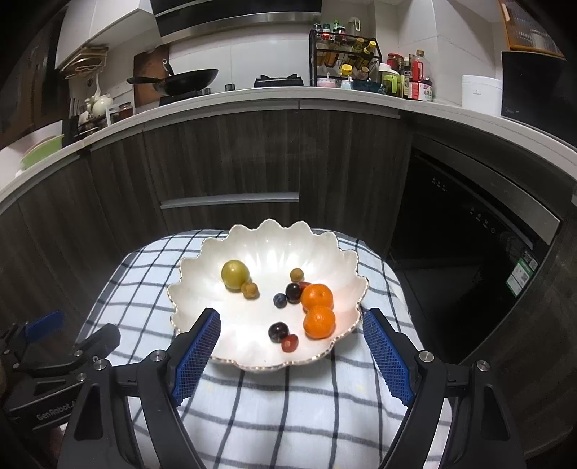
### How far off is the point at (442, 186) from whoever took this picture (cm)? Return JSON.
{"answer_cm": 50.3}

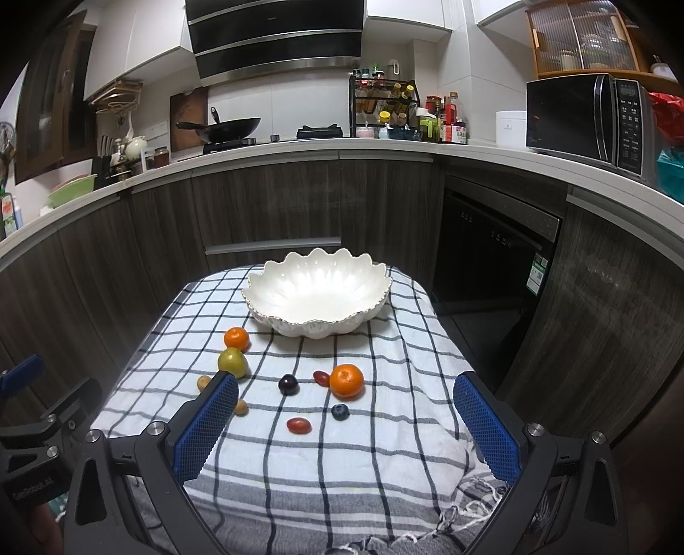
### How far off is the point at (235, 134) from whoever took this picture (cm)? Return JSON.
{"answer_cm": 95.8}

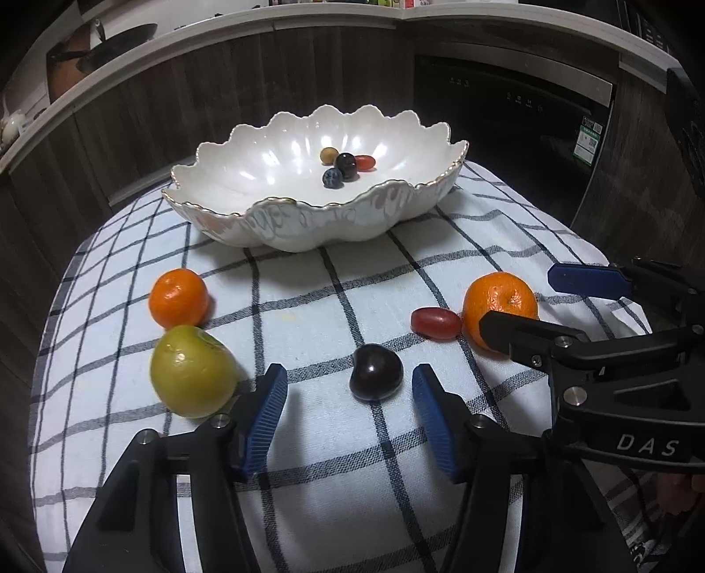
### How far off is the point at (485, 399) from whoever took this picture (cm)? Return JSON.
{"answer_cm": 12.6}

